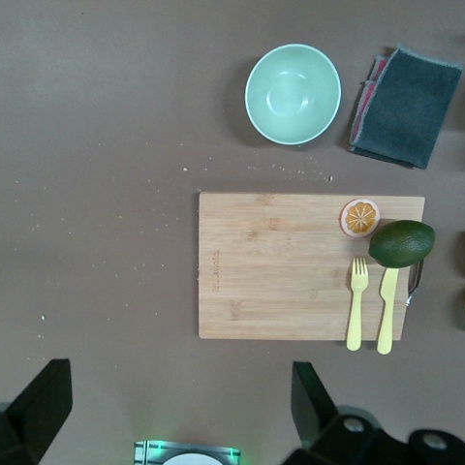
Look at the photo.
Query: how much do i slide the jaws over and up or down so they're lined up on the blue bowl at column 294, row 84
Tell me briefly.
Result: Approximately 0.128m right and 0.219m up.
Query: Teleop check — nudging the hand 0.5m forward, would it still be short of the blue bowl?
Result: No
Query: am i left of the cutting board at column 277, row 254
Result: Yes
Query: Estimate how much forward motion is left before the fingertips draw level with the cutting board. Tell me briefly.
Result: 0.402m.
